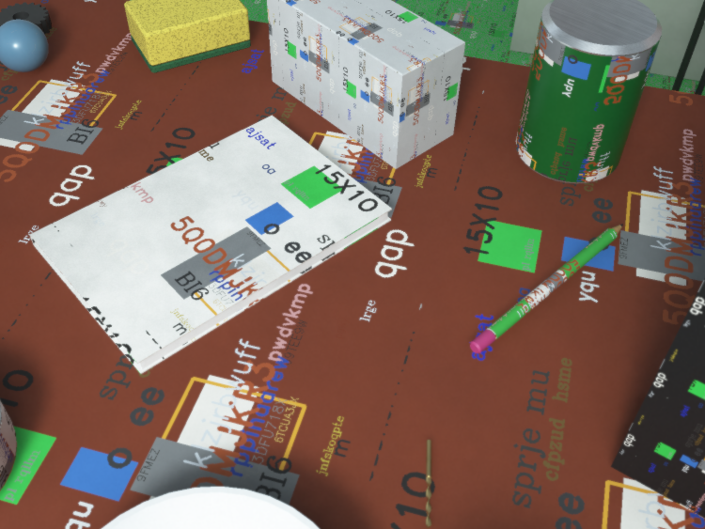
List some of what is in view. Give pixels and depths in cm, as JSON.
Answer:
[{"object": "pen", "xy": [543, 290], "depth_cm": 49.1}, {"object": "sponge", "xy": [187, 25], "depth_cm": 63.6}, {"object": "box", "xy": [366, 66], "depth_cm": 54.2}, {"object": "book", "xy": [207, 238], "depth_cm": 51.3}]

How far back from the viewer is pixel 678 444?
1.247ft

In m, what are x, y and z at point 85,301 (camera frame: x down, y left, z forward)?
(0.021, 0.156, 0.478)

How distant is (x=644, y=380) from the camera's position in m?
0.458

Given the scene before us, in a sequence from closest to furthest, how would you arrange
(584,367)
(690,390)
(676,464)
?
(690,390), (676,464), (584,367)

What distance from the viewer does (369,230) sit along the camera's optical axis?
20.99 inches

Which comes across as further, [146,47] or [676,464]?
[146,47]

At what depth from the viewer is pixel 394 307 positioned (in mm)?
491

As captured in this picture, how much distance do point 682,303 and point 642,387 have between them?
72mm

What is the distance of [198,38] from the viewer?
648 mm

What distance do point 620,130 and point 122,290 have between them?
1.092ft

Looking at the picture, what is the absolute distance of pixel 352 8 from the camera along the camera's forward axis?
570mm

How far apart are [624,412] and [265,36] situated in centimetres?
42.8

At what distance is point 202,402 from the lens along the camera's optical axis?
44.4 cm

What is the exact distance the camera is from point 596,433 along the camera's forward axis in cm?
43.4

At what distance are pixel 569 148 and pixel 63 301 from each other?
0.336m

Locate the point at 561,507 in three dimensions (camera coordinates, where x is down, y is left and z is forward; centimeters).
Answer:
(12.1, -10.4, 40.6)

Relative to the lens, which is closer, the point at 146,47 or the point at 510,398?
the point at 510,398
